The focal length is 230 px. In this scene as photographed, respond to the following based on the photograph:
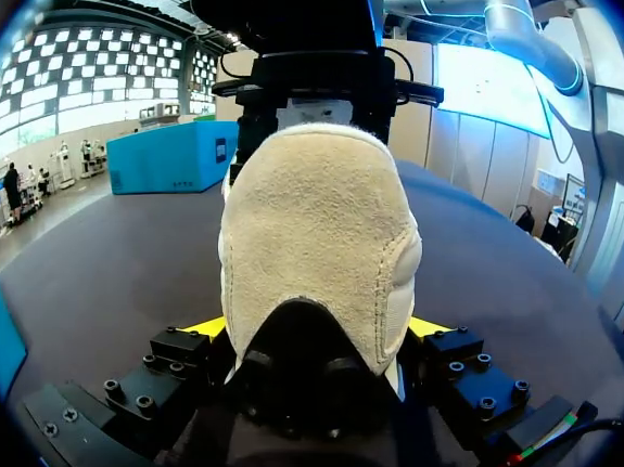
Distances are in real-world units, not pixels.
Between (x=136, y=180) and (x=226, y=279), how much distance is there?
511 millimetres

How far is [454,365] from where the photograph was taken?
0.060 m

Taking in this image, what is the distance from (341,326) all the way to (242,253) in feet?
0.131

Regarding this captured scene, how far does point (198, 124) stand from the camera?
353mm

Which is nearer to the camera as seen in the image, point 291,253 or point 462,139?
point 291,253

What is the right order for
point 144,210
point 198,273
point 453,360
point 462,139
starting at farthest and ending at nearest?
point 462,139, point 144,210, point 198,273, point 453,360

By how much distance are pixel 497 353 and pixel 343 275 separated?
0.475ft

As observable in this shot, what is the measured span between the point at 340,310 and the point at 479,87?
213.0 cm

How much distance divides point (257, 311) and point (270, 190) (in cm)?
4.0

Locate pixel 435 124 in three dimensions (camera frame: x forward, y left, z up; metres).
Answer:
(1.753, -1.158, 1.031)

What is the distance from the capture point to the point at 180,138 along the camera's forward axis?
359 mm

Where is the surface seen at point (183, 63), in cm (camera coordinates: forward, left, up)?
(385.2, 323.5, 421.3)

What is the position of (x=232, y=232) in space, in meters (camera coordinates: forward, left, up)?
(0.075, 0.027, 0.000)

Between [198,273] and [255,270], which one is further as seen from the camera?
[198,273]

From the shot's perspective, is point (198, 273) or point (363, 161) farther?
point (198, 273)

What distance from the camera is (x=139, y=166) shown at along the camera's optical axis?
38.5cm

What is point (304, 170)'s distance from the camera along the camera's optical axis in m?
0.066

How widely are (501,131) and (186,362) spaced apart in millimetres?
2813

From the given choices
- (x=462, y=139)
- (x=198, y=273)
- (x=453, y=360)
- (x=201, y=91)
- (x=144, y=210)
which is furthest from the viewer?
(x=201, y=91)

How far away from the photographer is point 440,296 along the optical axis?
167mm

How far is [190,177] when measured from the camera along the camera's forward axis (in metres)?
0.396

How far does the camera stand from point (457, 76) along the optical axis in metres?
1.311

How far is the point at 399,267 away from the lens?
0.072m
